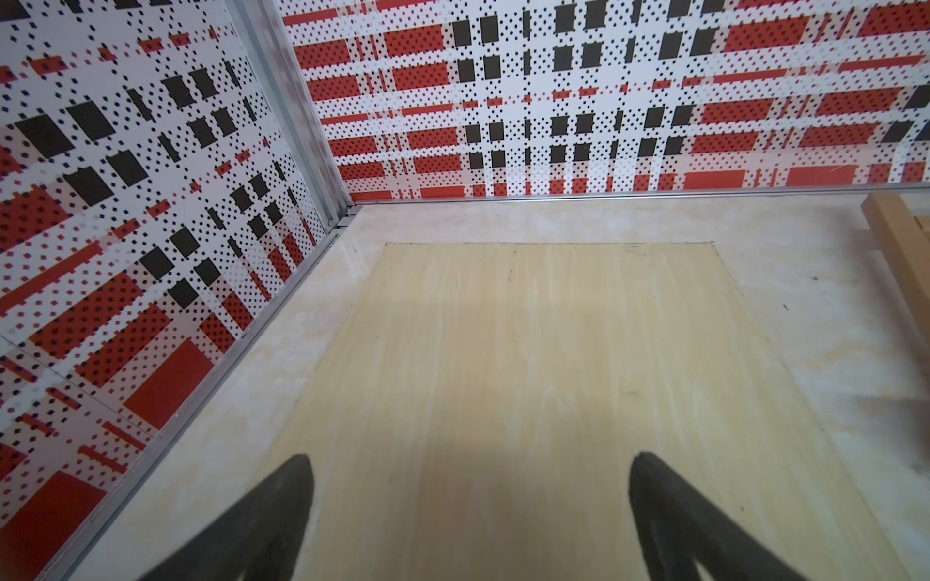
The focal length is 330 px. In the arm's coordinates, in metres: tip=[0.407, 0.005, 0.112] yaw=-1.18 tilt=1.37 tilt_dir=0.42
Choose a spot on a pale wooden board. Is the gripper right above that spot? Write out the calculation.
Pale wooden board: at (515, 364)
Spot straight below the gripper: (495, 568)
Offset right in the image ~ 0.021 m
Offset up in the image ~ 0.108 m
Image right, in the arm's axes = (cos(yaw), sin(yaw)) = (cos(-1.18), sin(-1.18)) = (0.381, -0.925)
Image up, in the arm's axes = (-sin(yaw), cos(yaw)) = (0.925, 0.381)
Move = offset right * image right + offset up * image up = 0.021 * (0.381, -0.925) + 0.108 * (0.925, 0.381) = (0.108, 0.022) m
New position = tip + move = (0.407, 0.005) + (0.108, 0.022) = (0.515, 0.027) m
Length of the move = sqrt(0.108**2 + 0.022**2) = 0.110 m
Lined up (within 0.02 m)? 0.110 >= 0.02, so no
